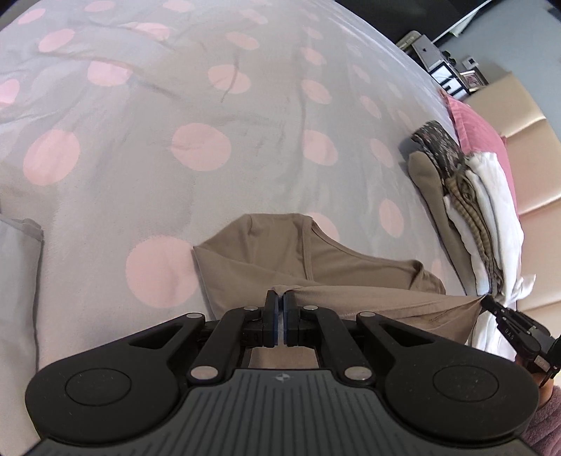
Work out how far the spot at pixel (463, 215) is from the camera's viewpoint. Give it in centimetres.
Around 46.3cm.
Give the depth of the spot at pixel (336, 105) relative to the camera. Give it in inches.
Estimated at 18.4in.
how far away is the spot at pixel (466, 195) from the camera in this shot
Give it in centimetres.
Close to 45.4cm.
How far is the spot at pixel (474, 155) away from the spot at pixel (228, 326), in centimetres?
~58.1cm
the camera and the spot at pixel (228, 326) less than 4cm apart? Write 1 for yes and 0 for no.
0
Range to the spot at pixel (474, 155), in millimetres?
428mm.
